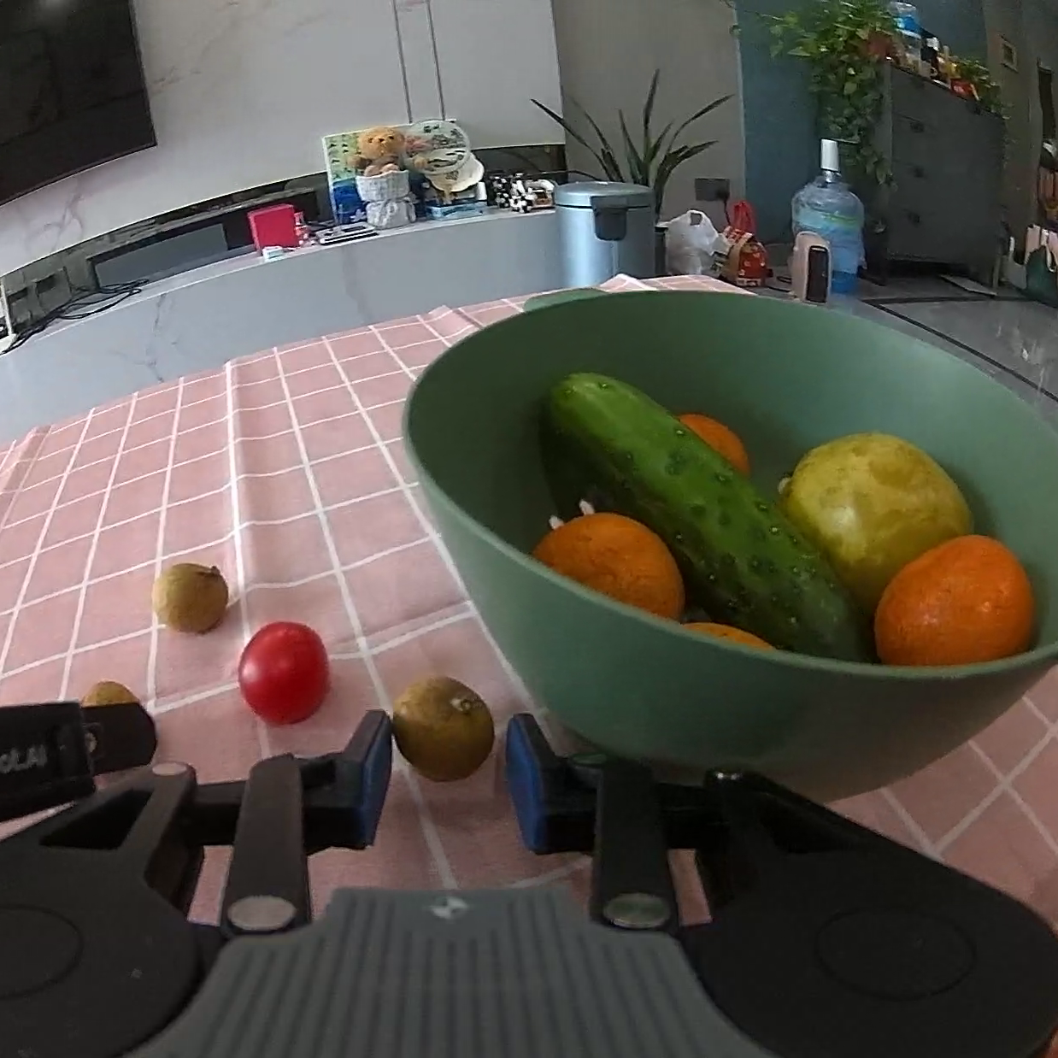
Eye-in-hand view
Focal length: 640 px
- A guess about which side of the red cherry tomato near (x=283, y=665) the cucumber is on turned out incorrect. Which side was guessed, left or right?
- left
- If I put my fingers on the right side of the yellow-green fruit near (x=444, y=726), from the camera's view, are they between the yellow-green fruit near (x=444, y=726) and the cucumber?
- yes
